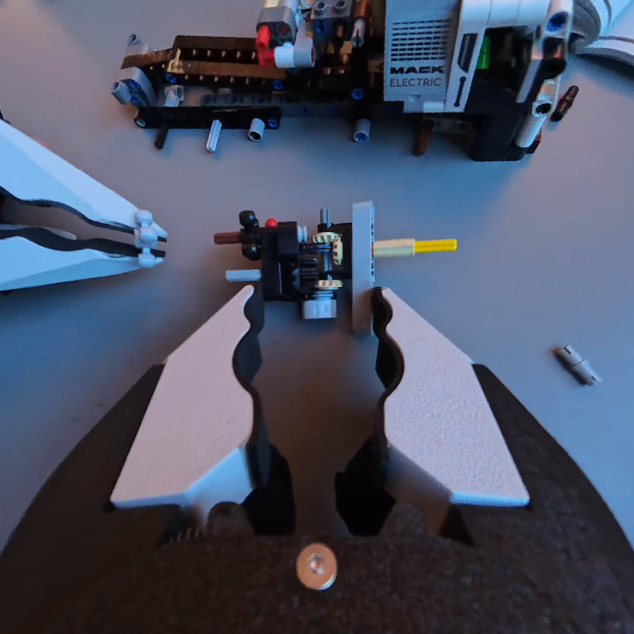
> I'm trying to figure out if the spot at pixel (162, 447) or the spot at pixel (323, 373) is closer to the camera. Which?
the spot at pixel (162, 447)
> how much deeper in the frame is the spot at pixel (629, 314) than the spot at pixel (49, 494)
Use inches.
approximately 2.8 inches
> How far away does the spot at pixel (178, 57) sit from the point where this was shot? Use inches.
approximately 7.2 inches
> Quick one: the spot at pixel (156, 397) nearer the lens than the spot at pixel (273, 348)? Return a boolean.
true
